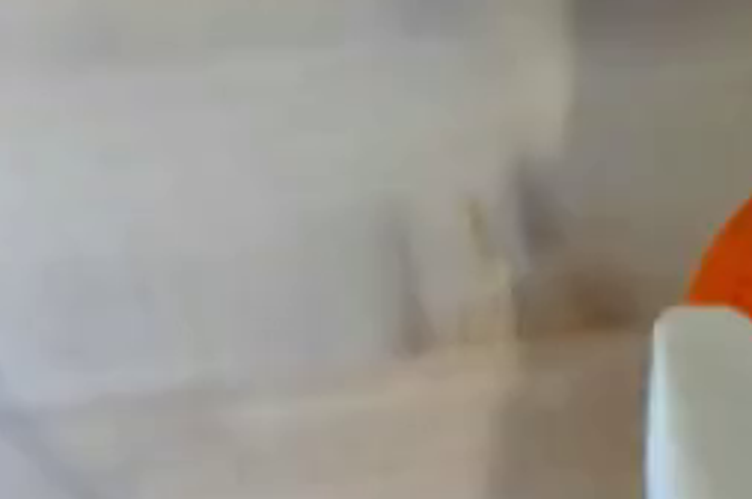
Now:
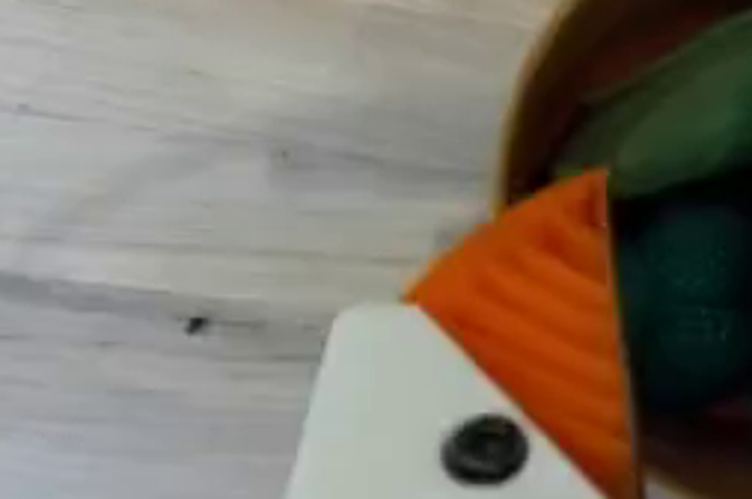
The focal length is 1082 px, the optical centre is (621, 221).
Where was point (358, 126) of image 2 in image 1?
out of view
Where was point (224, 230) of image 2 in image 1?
out of view
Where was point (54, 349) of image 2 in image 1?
out of view
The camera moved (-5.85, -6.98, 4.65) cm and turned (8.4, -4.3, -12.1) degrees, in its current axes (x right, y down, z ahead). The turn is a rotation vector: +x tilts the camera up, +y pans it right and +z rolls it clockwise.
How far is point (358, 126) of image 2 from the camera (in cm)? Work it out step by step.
Match in image 1: out of view, so can't triangulate
Estimated depth ≈ 32.7 cm
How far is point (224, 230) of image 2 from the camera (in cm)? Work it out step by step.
Match in image 1: out of view, so can't triangulate
Estimated depth ≈ 31.9 cm
